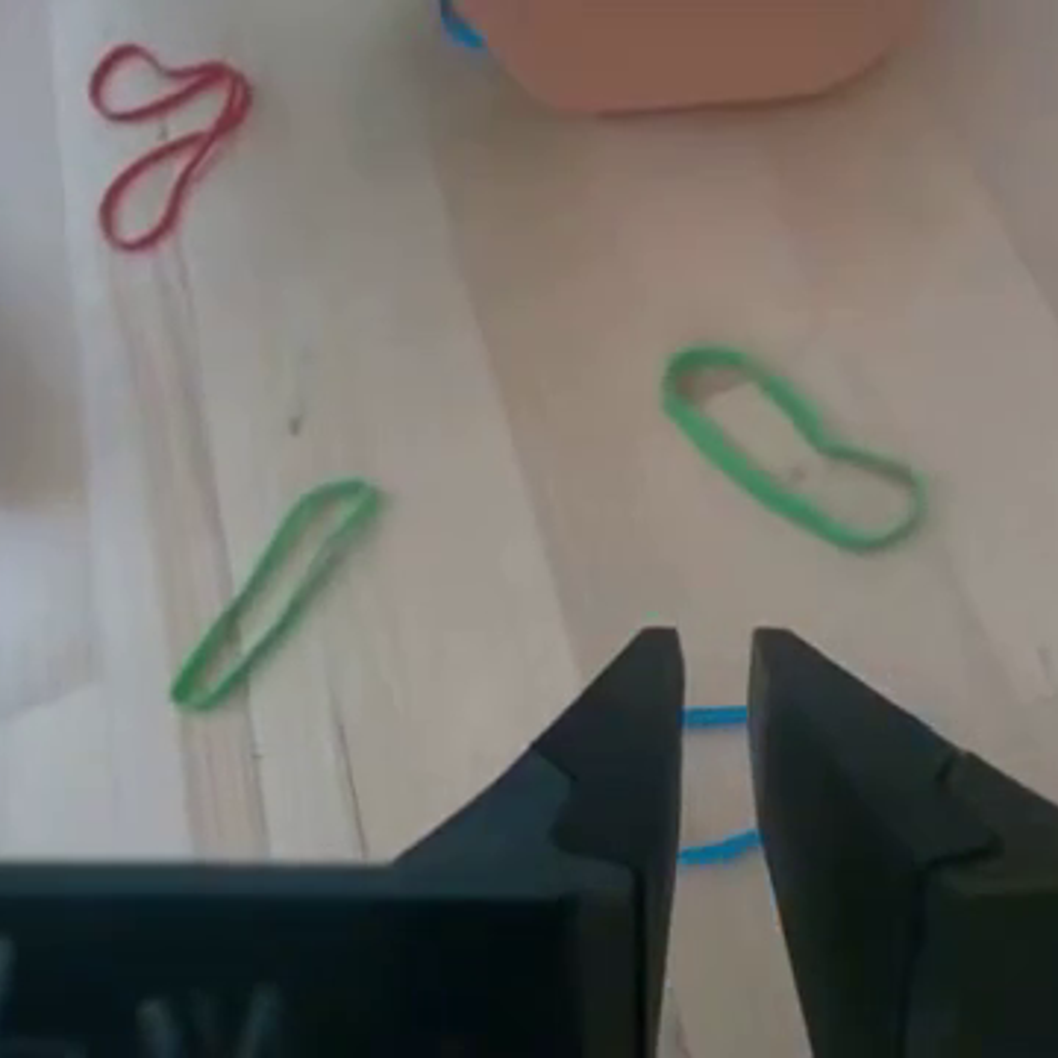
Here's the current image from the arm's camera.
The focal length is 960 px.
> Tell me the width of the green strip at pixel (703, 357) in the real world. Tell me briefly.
Just about 2.6 cm.
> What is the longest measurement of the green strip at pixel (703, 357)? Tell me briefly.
7.7 cm, roughly.
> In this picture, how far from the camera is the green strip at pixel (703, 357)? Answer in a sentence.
It's 25.7 cm away.
